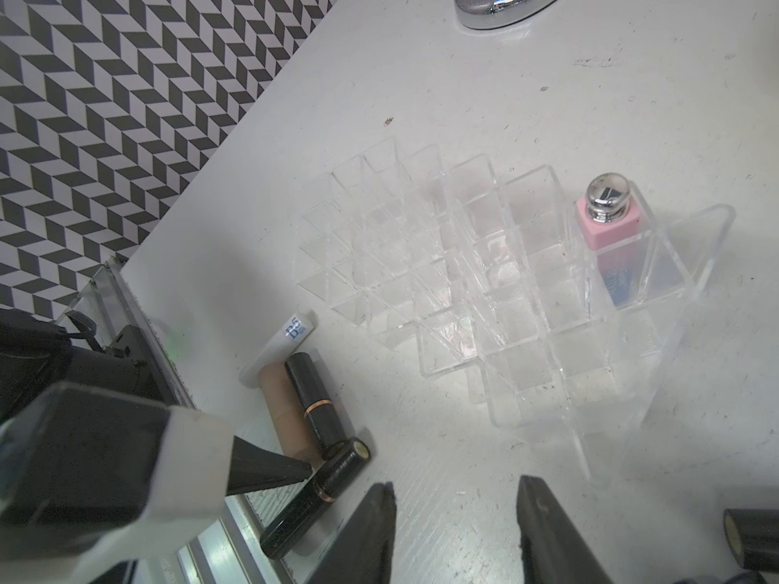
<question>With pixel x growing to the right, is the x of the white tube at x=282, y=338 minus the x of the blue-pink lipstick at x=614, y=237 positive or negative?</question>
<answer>negative</answer>
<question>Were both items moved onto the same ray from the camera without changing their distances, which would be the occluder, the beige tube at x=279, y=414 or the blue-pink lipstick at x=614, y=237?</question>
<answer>the blue-pink lipstick</answer>
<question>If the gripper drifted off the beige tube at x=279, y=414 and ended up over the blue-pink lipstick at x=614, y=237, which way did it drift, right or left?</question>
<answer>right</answer>
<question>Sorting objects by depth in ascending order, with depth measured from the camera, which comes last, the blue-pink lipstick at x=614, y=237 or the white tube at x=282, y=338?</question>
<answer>the white tube</answer>
